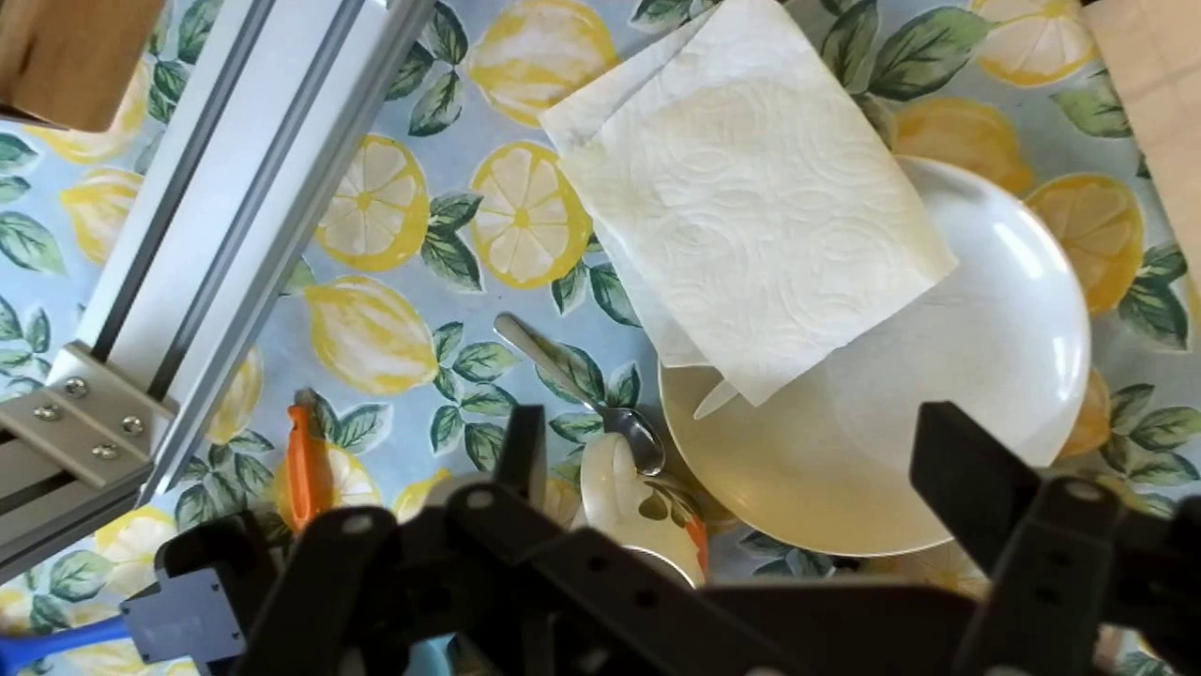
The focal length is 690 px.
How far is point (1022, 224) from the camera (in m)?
0.336
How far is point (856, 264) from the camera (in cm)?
33.1
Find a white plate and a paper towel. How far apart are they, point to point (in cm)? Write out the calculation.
White plate: at (994, 393), depth ~ 36.9 cm
Paper towel: at (751, 195), depth ~ 34.5 cm
Offset across the image ~ 16.9 cm
Depth offset = 36.9 - 34.5 = 2.4 cm
Distance = sqrt(offset across the image**2 + depth offset**2) = sqrt(16.9**2 + 2.4**2) = 17.1 cm
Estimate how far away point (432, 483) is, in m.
0.445
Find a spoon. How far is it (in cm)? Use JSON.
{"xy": [564, 371], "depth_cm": 41.3}
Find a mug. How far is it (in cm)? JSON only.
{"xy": [647, 516], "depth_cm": 35.4}
